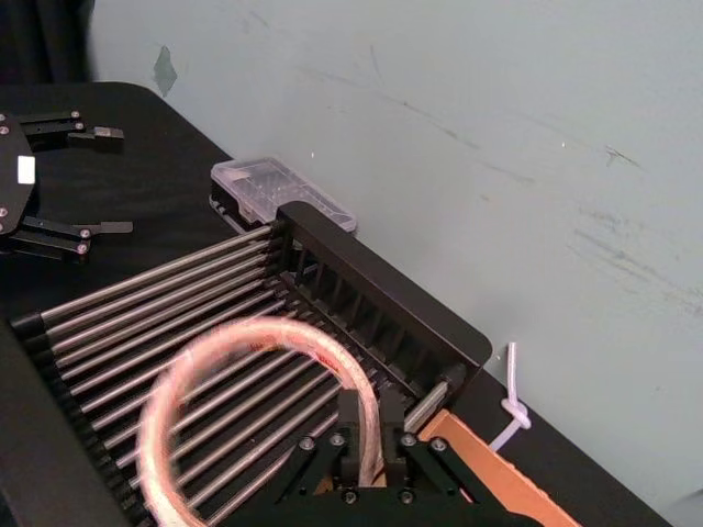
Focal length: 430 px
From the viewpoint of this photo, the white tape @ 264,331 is 0.193 m away.
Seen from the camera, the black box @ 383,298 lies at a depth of 0.330 m.
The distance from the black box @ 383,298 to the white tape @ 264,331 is 0.151 m.
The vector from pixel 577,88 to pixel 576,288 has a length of 0.146 m.
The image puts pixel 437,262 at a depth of 0.422 m.
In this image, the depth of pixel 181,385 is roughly 0.181 m.
